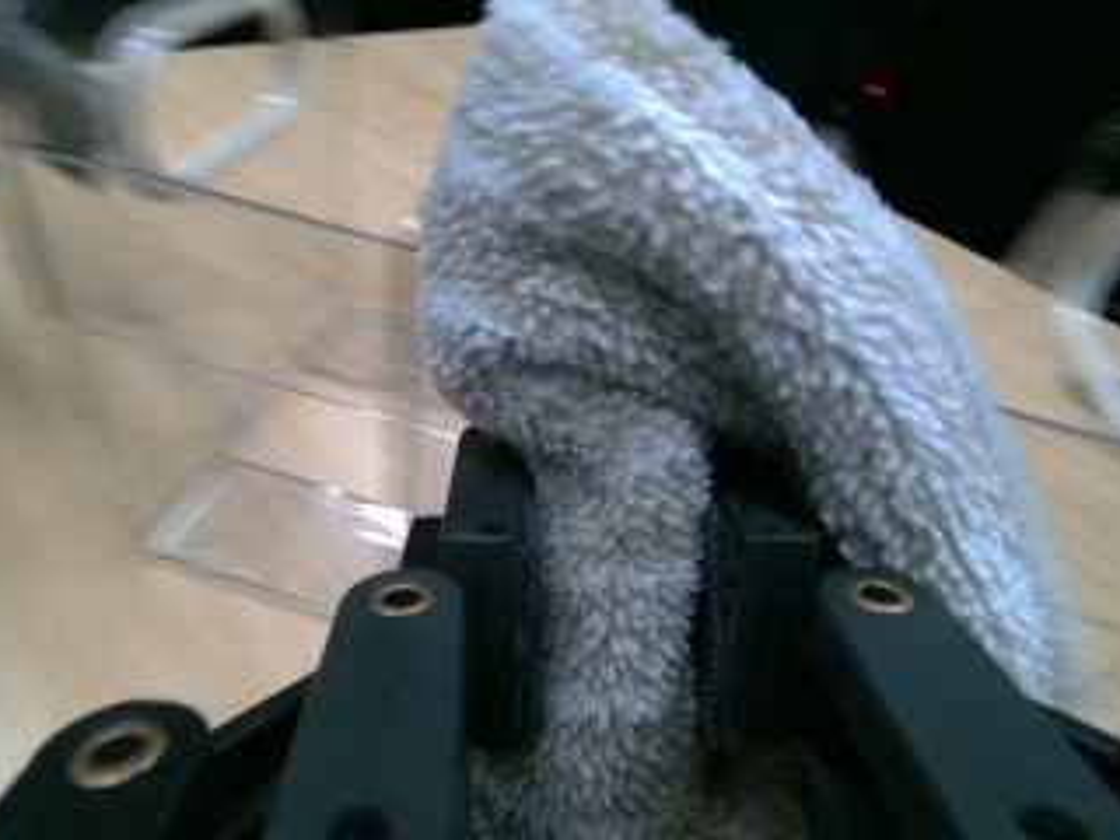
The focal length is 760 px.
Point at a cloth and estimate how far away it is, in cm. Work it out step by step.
Position in the image: (670, 264)
Edges: (498, 434), (985, 382)
Size in pixels = sqrt((985 - 498)^2 + (434 - 382)^2) = 490 px
Actual size ≈ 4.9 cm
Distance from the camera = focal length * actual size / size in pixels = 760 * 4.9 / 490 = 7.6 cm
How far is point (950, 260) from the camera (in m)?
0.454
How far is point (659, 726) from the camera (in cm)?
7.9
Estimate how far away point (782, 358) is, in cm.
7.2
